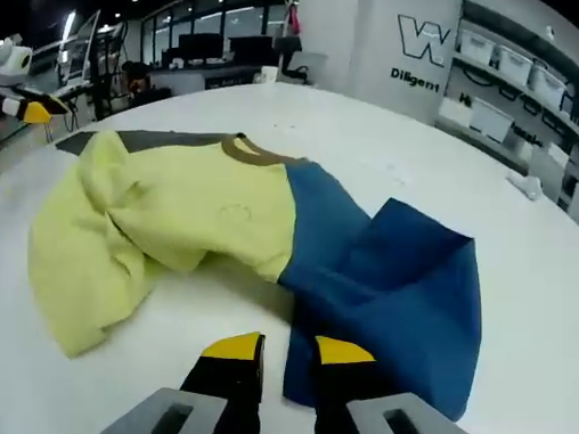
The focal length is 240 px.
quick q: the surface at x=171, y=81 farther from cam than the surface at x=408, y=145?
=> yep
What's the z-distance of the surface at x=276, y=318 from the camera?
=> approximately 14.4 cm
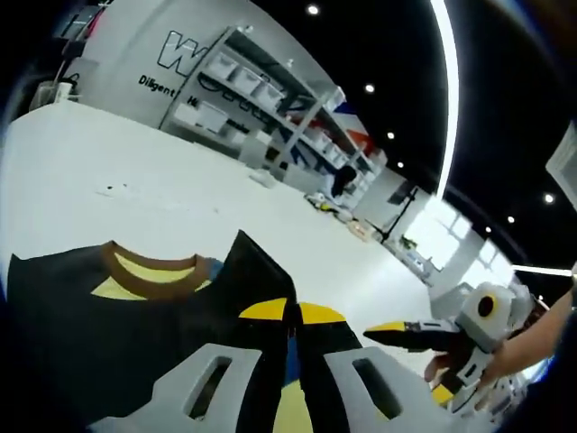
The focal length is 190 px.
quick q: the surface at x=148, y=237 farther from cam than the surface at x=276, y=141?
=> nope
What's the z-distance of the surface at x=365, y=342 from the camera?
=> approximately 26.7 cm
